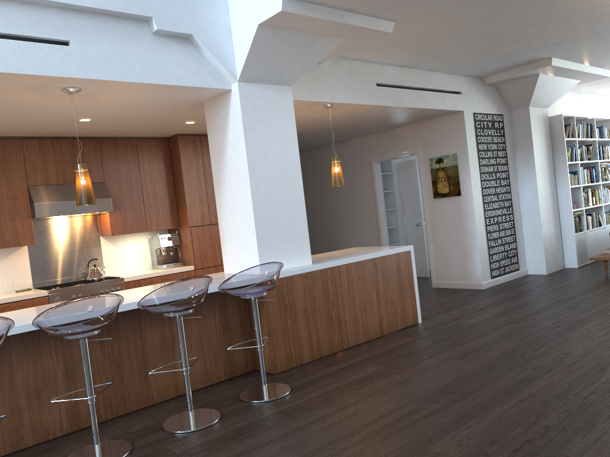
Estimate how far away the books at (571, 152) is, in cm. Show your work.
Endpoints: (575, 144), (575, 161)
Actual size ≈ 26.9 cm
Size in the image = 161 − 144 = 17 px
Focal length ≈ 530 px
Distance = focal length × actual size / size in the image = 530 × 26.9 / 17 = 838.6 cm
